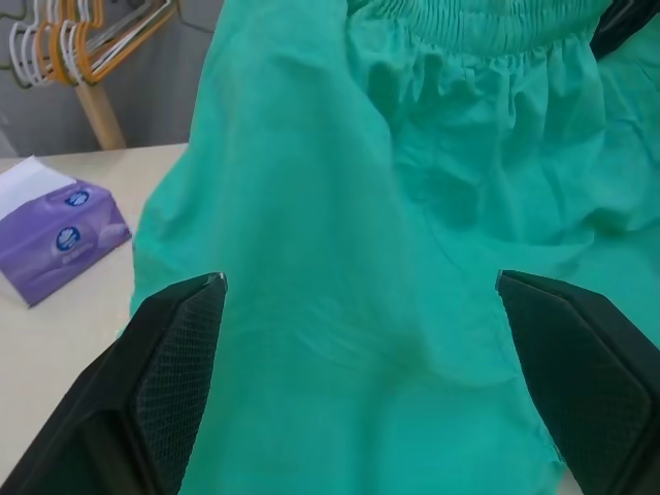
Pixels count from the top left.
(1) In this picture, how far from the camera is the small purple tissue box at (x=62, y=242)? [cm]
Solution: Around 38.4 cm.
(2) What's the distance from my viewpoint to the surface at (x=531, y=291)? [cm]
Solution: I'd say 9.1 cm.
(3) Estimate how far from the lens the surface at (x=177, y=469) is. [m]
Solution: The surface at (x=177, y=469) sits about 0.074 m away.
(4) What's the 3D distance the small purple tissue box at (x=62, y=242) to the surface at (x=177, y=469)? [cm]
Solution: Close to 38.8 cm.
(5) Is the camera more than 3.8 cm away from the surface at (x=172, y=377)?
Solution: Yes.
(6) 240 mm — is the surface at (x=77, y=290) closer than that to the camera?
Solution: No.
